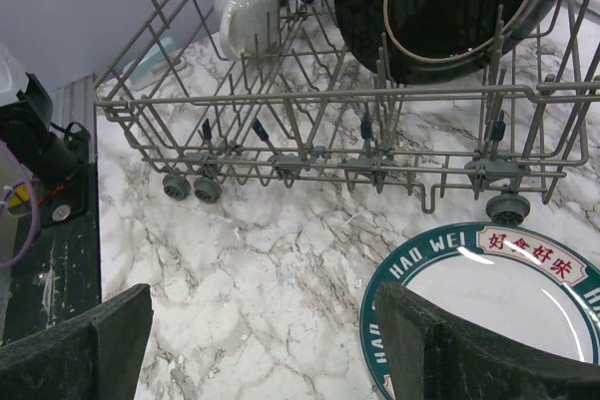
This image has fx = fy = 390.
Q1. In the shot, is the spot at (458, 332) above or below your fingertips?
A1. below

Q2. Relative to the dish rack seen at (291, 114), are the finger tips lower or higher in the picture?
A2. lower

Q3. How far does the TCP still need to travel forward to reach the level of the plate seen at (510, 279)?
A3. about 4.3 in

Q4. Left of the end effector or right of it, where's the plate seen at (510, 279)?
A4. right

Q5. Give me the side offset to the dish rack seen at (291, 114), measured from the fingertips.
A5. right by 0.7 in

